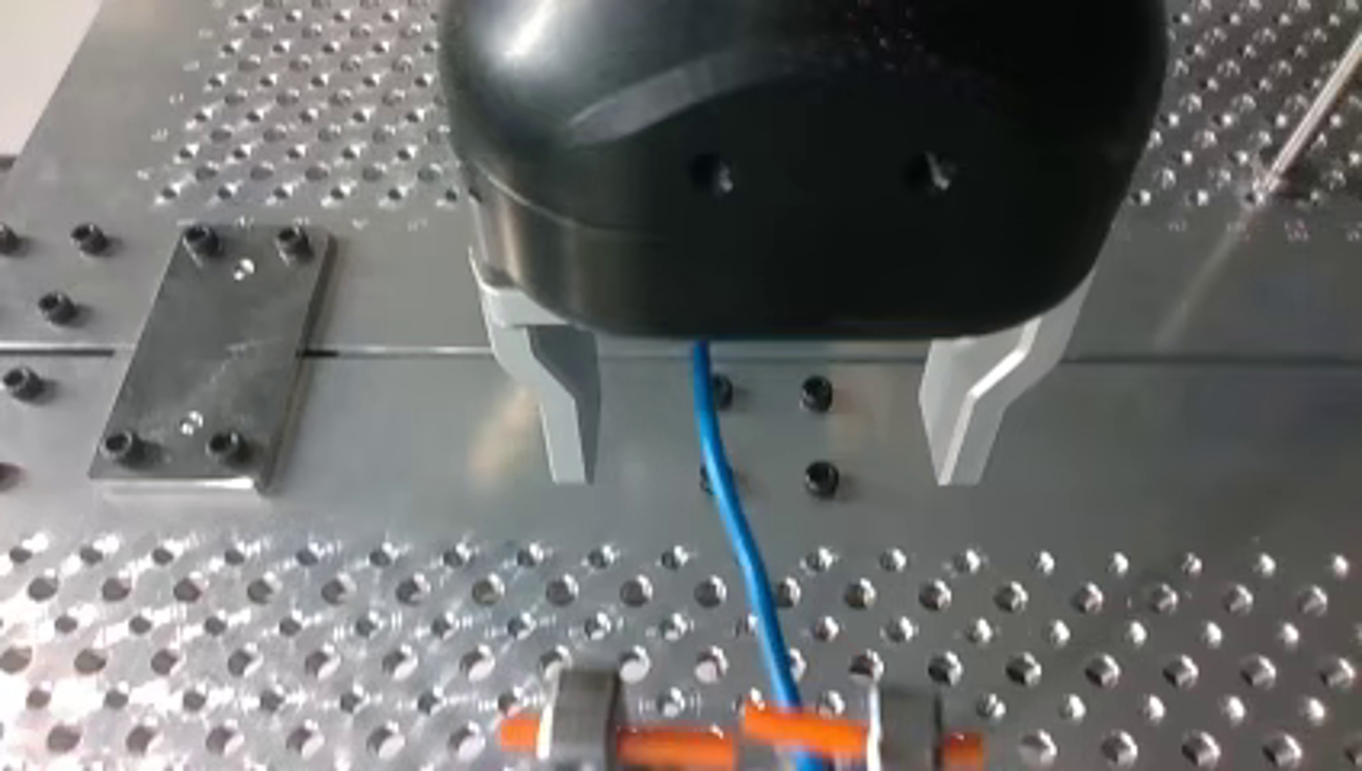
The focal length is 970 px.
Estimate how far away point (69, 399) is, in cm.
29.8
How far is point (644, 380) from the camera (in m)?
0.301
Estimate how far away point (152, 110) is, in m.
0.368
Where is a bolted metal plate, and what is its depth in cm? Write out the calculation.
Pixel: (210, 383)
Edges: (143, 337), (298, 379)
Apparent size = sqrt((298 - 143)**2 + (379 - 337)**2) = 161 px
Real size ~ 5.3 cm
Depth = focal length * real size / apparent size = 970 * 5.3 / 161 = 31.9 cm
